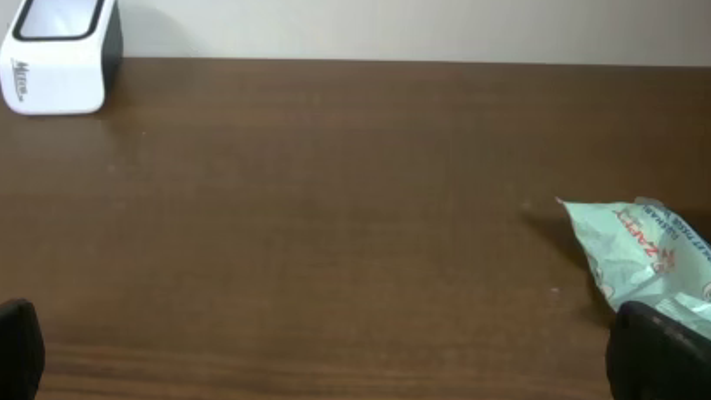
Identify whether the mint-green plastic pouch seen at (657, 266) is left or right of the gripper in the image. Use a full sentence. The side of the gripper that the mint-green plastic pouch seen at (657, 266) is on is the right.
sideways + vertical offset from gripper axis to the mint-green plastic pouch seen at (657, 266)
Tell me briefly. Shift 18 cm right and 12 cm down.
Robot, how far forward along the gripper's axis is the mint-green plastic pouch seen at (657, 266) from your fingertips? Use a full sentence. In the pointing direction, the distance still to close between the jaws and the mint-green plastic pouch seen at (657, 266) is 17 cm.
